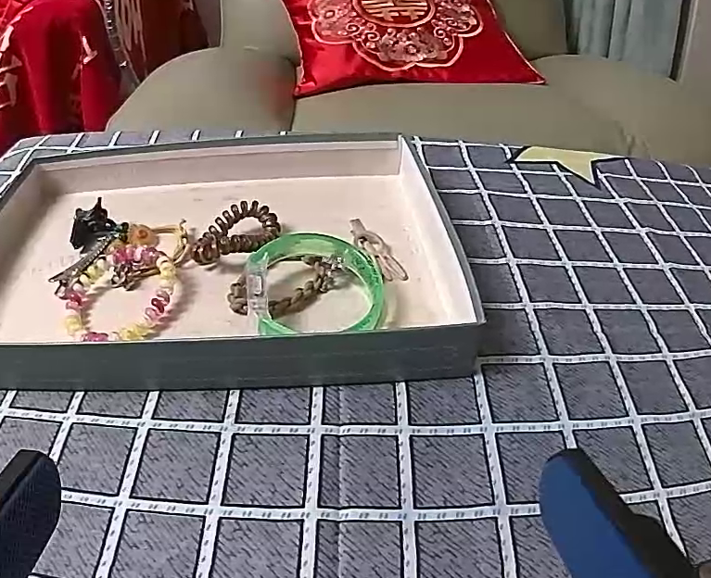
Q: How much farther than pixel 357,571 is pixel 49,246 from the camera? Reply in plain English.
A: Pixel 49,246 is farther by 15.0 cm.
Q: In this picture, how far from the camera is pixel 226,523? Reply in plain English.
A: That's 20.9 cm.
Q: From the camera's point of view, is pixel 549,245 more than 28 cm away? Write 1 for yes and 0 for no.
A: 1
